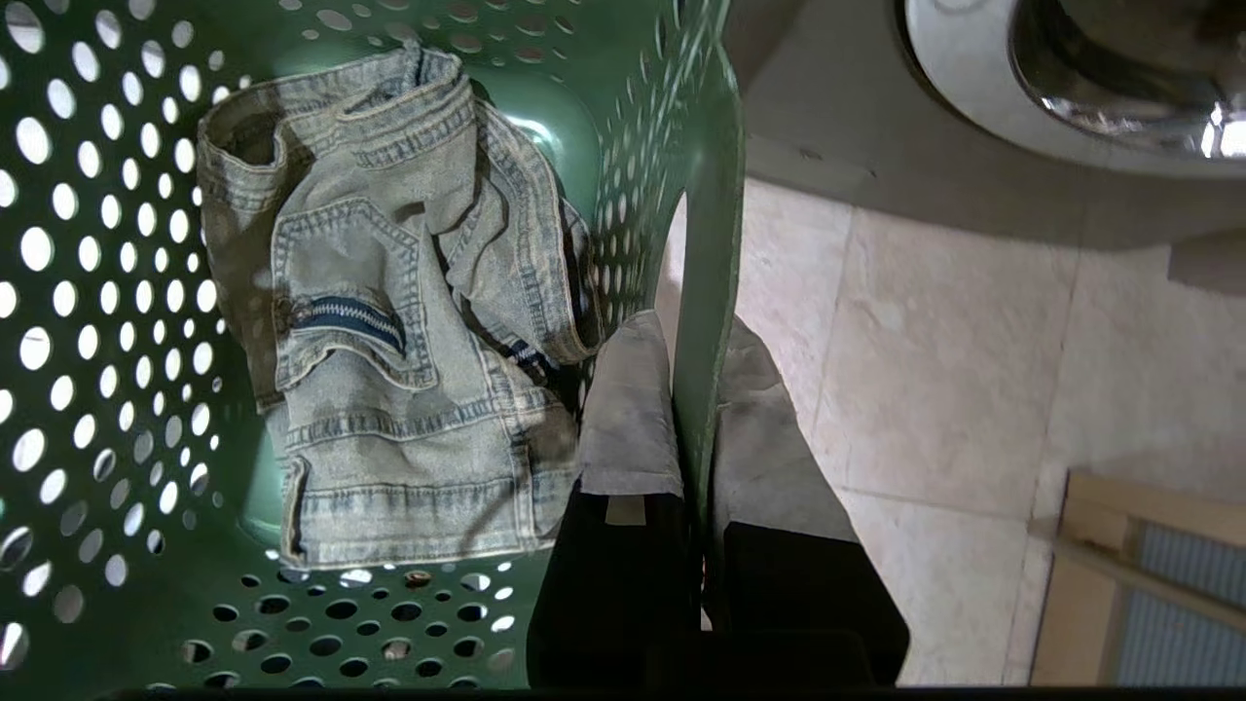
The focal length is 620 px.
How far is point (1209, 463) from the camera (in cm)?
91.0
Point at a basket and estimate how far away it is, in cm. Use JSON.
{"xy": [123, 295], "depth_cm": 21.9}
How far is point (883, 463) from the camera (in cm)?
89.0
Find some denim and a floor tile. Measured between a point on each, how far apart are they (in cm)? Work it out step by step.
Denim: pixel (370, 178), depth ≈ 28.8 cm
Floor tile: pixel (954, 295), depth ≈ 88.9 cm
Difference in the image plane ≈ 60.4 cm
Depth difference = 88.9 - 28.8 = 60.1 cm
Distance = sqrt(difference in the image plane^2 + depth difference^2) = sqrt(60.4^2 + 60.1^2) = 85.2 cm
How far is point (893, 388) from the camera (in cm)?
88.9
